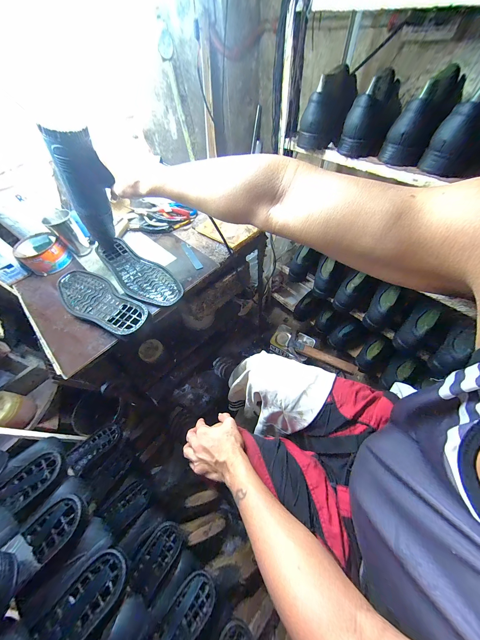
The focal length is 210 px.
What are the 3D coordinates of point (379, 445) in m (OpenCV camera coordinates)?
(0.229, 0.207, 0.345)

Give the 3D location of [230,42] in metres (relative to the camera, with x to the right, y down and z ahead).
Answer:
(-0.035, -0.996, 0.753)

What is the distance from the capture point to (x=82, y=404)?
29.55 inches

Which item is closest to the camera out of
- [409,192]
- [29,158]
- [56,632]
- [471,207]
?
[471,207]

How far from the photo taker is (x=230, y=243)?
55.4 cm

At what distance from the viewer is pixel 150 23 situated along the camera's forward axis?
62.1cm

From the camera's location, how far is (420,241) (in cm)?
18.2

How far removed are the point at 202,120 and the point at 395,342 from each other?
44.14 inches

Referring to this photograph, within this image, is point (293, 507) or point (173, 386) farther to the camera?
point (173, 386)

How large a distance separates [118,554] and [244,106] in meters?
1.47

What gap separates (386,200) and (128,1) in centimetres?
98.6

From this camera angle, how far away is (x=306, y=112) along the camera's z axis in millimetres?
462

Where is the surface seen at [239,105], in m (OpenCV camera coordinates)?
(-0.004, -0.897, 0.874)

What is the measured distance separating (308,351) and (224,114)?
1.02 meters

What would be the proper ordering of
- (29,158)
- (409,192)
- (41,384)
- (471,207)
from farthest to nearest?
(41,384)
(29,158)
(409,192)
(471,207)

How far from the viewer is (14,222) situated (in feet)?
1.85

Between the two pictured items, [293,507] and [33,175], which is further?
[33,175]

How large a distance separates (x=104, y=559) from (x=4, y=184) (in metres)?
0.84

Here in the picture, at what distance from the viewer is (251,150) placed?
41.02 inches

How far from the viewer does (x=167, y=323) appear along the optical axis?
3.134 feet

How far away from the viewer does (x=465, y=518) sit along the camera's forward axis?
0.584ft

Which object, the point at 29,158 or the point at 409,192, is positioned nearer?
the point at 409,192

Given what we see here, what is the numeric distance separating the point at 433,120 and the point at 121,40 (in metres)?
0.90
